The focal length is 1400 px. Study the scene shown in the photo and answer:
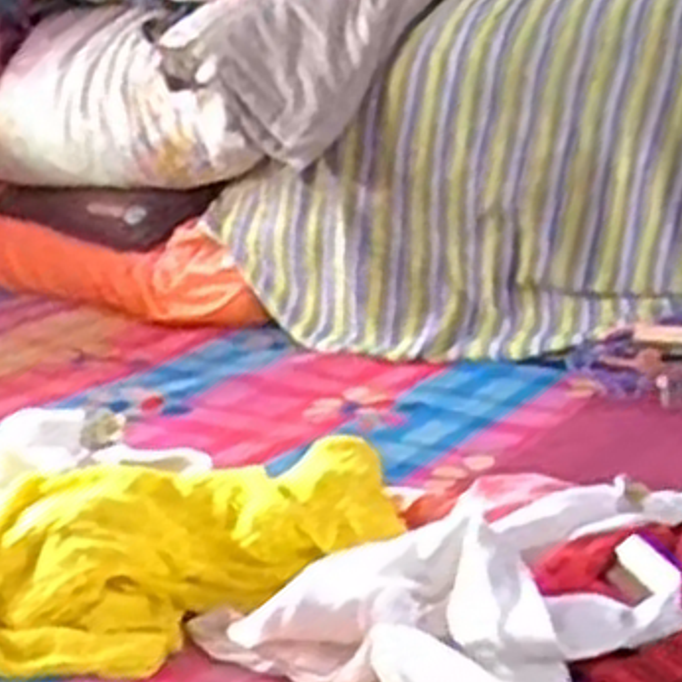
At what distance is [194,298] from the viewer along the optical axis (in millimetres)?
2107

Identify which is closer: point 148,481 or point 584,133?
point 148,481

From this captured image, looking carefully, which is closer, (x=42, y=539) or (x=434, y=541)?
(x=434, y=541)

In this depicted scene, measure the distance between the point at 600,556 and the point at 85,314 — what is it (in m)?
1.286

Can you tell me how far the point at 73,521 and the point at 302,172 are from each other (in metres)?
0.894

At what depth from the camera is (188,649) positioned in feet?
3.665

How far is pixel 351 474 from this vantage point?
120.7cm

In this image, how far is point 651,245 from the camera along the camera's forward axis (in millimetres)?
1816

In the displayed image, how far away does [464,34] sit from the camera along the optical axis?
1.980m

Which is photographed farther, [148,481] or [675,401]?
[675,401]

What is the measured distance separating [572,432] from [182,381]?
0.516 metres

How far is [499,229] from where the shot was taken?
1.885m

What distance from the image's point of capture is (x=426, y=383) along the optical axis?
1.753 meters

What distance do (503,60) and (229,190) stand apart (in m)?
0.427

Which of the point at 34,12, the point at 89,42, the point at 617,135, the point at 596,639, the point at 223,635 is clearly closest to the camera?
the point at 596,639

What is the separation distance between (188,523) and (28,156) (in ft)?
4.111

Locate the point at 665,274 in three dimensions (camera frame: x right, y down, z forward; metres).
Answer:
(0.405, -0.081, 1.780)

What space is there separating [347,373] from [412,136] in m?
0.360

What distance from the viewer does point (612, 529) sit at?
1.152m

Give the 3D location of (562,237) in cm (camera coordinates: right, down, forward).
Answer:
(28.7, -13.3, 185.0)

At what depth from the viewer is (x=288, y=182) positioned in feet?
6.466

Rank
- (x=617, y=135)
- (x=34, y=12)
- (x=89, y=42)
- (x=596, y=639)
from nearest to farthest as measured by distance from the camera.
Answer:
(x=596, y=639) < (x=617, y=135) < (x=89, y=42) < (x=34, y=12)

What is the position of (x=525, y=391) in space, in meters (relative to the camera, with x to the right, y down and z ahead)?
(0.216, 0.060, 1.656)
